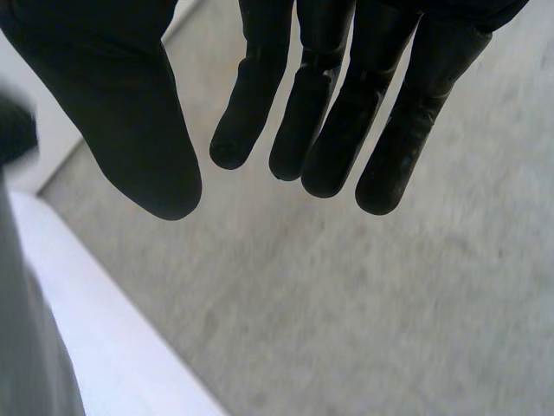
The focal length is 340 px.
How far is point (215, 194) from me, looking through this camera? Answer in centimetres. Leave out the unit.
79.5

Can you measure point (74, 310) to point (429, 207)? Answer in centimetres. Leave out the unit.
71.3

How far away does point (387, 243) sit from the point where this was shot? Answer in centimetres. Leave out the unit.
68.0

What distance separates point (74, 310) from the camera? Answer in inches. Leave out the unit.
25.2

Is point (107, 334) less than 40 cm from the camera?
No.

